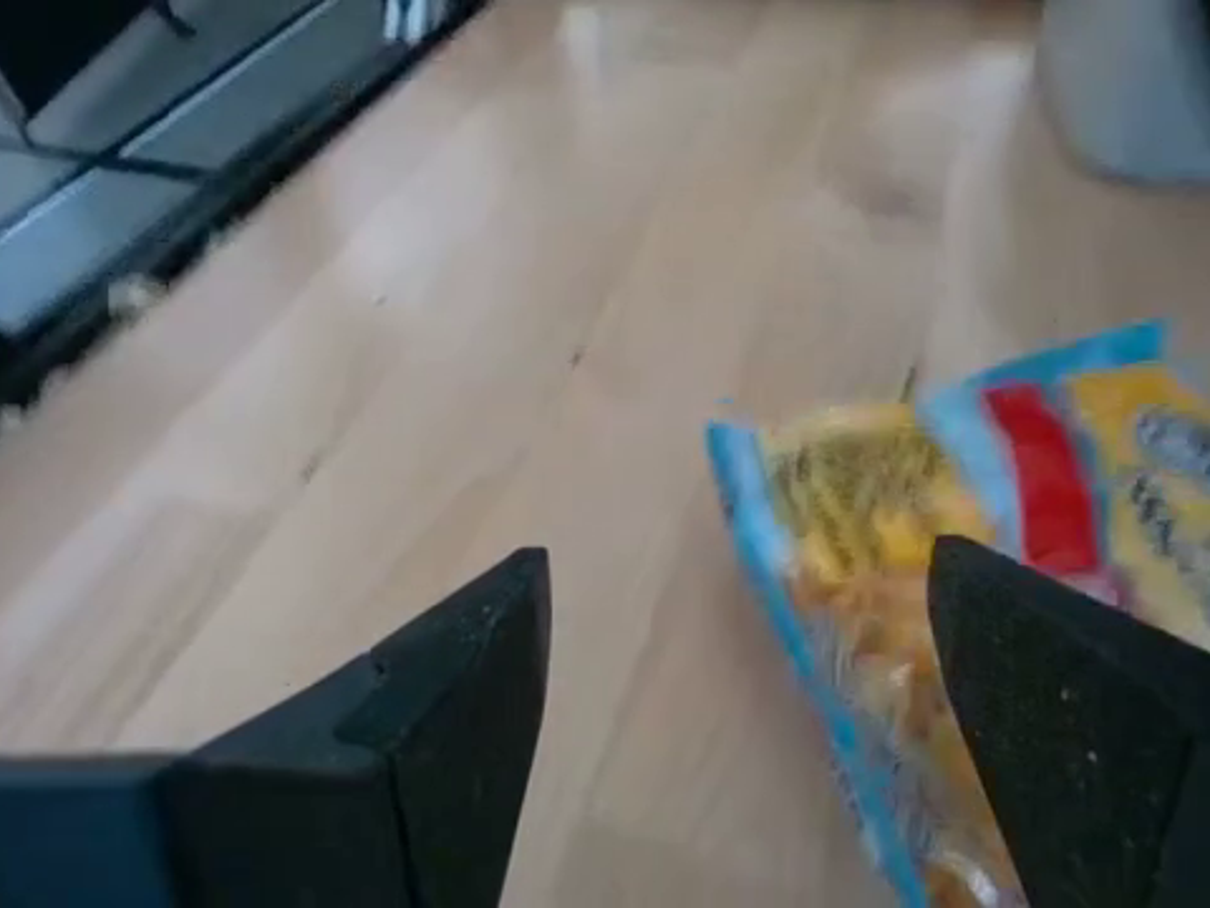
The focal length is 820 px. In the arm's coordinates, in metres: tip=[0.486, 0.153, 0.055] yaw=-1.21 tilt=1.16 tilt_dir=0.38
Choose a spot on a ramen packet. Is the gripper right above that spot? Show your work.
Ramen packet: pixel (1070, 462)
Where the gripper would land: (724, 781)
Error right in the picture ≈ 0.071 m
Error up in the picture ≈ 0.050 m
Picture right, in the arm's axes = (cos(yaw), sin(yaw)) = (cos(-1.21), sin(-1.21)) = (0.353, -0.936)
Picture up, in the arm's axes = (-sin(yaw), cos(yaw)) = (0.936, 0.353)
Move = error right × picture right + error up × picture up = 0.071 × (0.353, -0.936) + 0.050 × (0.936, 0.353) = (0.072, -0.049) m
New position = tip + move = (0.486, 0.153) + (0.072, -0.049) = (0.558, 0.104) m
Distance to move = √(0.072² + (-0.049)²) = 0.087 m
Lined up (within 0.02 m)? 0.087 ≥ 0.02, so no
